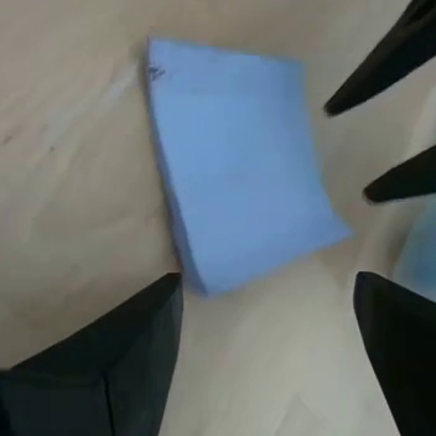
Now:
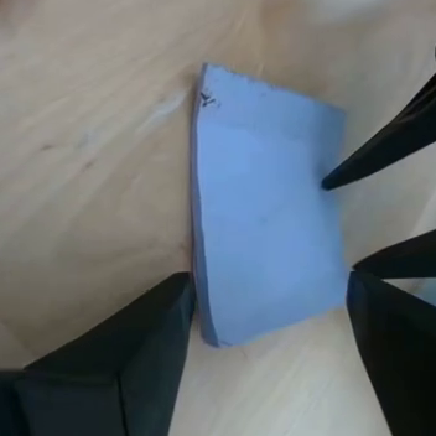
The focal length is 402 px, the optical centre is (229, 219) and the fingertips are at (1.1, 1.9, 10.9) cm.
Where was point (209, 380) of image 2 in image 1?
[203, 325]
